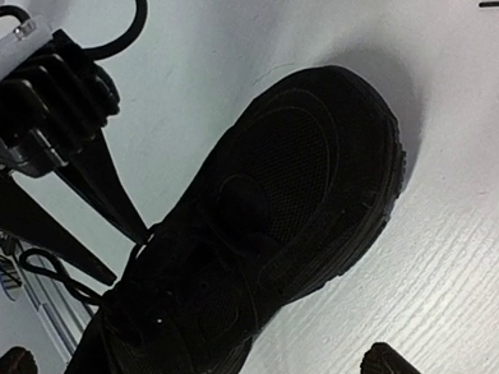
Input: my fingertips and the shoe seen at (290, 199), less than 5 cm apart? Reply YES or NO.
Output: NO
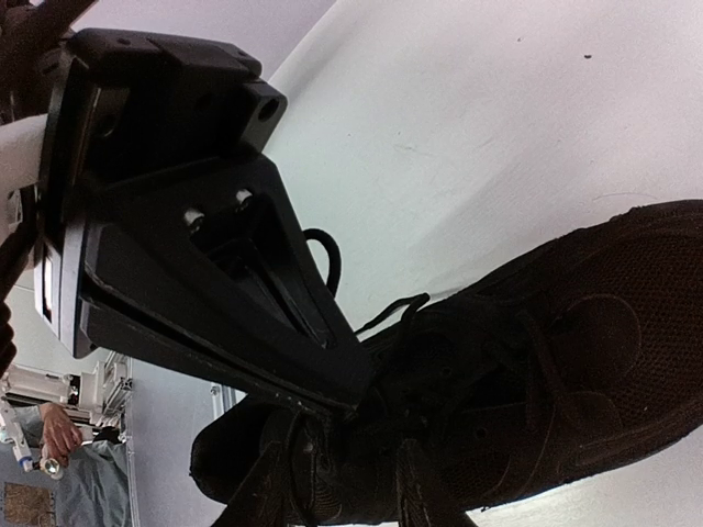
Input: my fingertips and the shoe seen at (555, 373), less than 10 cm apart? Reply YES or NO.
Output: YES
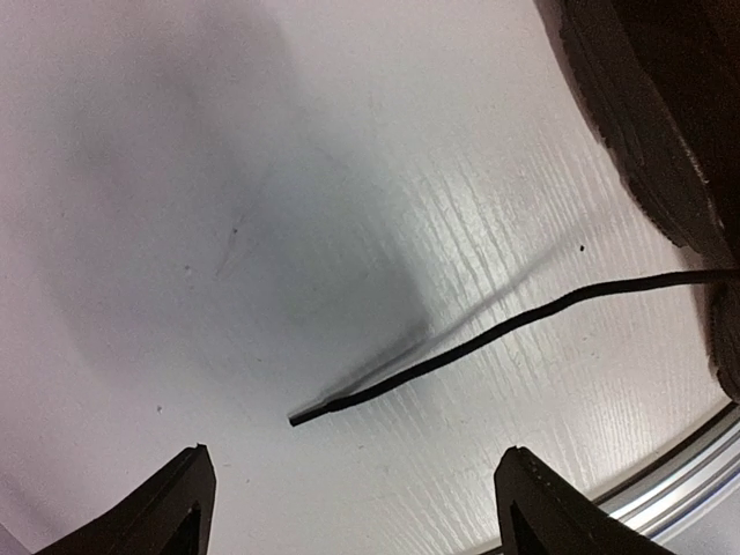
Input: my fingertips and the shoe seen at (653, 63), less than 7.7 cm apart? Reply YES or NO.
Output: NO
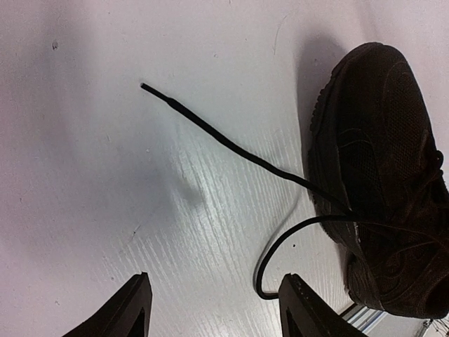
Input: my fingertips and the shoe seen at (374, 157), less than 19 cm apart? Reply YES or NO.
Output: YES
